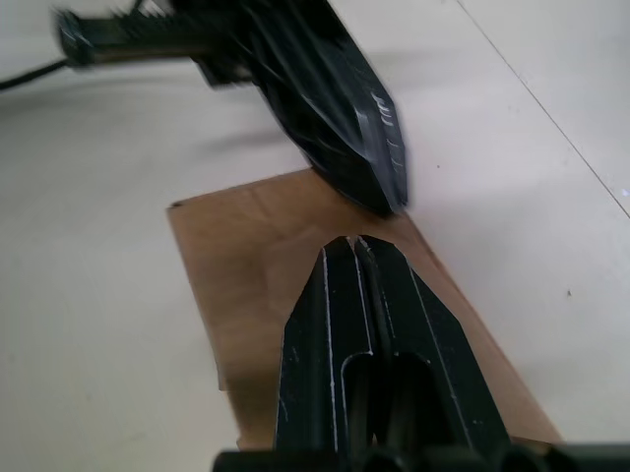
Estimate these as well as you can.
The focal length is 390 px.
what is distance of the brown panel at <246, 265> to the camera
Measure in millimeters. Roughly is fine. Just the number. 104
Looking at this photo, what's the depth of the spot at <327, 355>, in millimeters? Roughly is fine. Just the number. 59
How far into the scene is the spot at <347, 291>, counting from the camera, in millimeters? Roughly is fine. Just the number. 72
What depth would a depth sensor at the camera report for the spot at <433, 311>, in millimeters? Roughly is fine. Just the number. 68
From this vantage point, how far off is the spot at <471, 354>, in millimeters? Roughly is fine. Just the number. 62
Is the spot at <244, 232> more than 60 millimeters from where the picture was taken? yes
